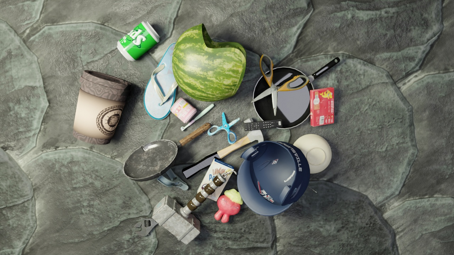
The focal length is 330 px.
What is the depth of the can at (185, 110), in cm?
118.5
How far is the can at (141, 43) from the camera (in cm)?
116.0
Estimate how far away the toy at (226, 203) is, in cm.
121.6
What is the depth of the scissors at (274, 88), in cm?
116.9
